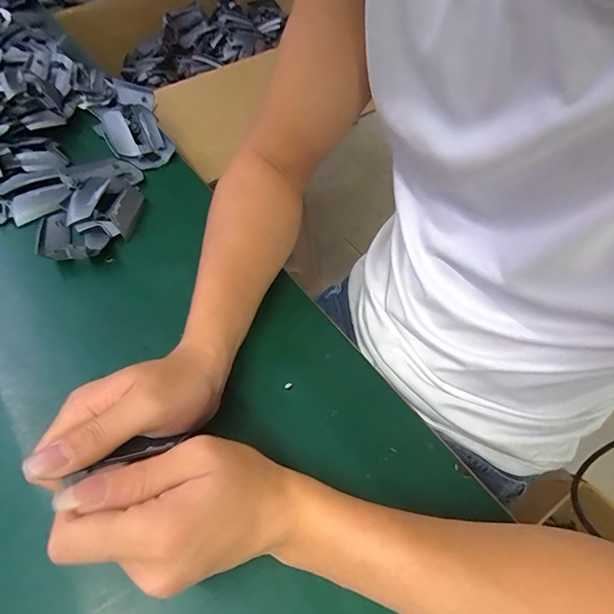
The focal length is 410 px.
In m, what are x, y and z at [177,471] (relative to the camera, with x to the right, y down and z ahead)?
(-0.063, 0.081, 0.192)

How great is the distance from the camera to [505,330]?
31.2cm

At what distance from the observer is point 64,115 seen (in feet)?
1.648

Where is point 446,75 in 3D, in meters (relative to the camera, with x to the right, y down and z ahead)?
(0.078, -0.129, 0.237)

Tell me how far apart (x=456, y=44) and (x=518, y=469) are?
0.354m

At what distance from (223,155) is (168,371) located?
18.18 inches

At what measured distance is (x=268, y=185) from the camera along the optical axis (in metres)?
0.351

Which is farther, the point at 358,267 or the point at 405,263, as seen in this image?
the point at 358,267

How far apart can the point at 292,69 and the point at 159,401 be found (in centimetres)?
25.9

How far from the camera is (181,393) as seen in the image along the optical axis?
9.26 inches

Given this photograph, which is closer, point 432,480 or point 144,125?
point 432,480

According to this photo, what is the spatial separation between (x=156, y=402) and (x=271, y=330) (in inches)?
5.38

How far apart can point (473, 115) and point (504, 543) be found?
24.0 centimetres

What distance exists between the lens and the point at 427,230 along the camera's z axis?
1.144ft

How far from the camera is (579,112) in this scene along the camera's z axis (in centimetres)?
18.4

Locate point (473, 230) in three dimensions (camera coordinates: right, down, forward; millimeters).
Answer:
(121, -54, 300)

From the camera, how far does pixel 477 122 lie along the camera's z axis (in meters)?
0.235

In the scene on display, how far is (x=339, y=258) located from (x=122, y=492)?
106.0 cm

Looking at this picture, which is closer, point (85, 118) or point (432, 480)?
point (432, 480)

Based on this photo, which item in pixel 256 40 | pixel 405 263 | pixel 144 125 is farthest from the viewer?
pixel 256 40

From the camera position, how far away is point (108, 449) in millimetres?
207

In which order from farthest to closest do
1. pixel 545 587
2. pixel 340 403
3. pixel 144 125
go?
pixel 144 125 > pixel 340 403 > pixel 545 587

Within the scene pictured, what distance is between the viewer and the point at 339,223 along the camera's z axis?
1.183m
